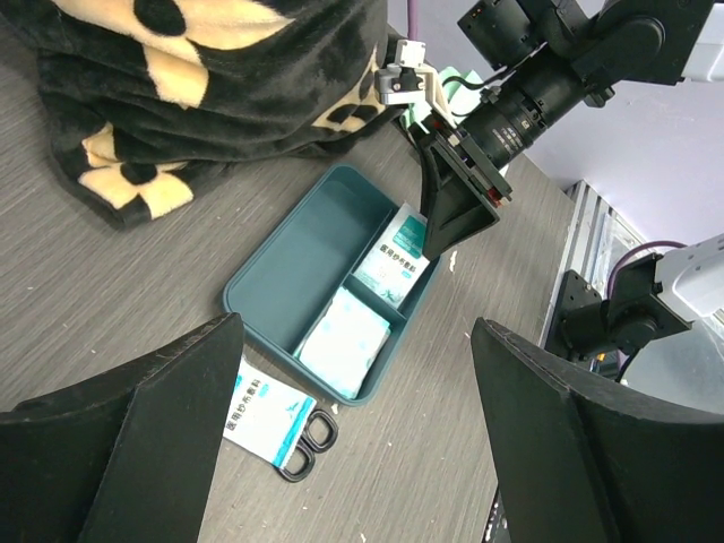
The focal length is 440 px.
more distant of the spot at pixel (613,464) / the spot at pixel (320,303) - the spot at pixel (320,303)
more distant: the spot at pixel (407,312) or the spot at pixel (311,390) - the spot at pixel (407,312)
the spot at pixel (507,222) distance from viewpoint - 0.612 meters
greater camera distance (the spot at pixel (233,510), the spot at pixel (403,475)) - the spot at pixel (403,475)
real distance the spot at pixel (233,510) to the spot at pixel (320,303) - 0.185 meters
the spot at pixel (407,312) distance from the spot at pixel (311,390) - 0.125 meters
